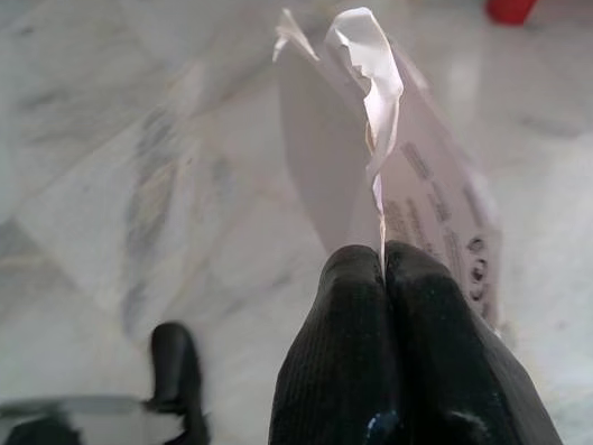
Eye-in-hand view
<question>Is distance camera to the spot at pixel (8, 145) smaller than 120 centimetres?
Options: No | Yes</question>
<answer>Yes</answer>
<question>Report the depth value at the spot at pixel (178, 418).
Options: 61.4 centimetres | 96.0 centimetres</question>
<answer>61.4 centimetres</answer>
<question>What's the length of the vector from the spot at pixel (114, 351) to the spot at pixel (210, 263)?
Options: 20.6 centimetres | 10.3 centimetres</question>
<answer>20.6 centimetres</answer>
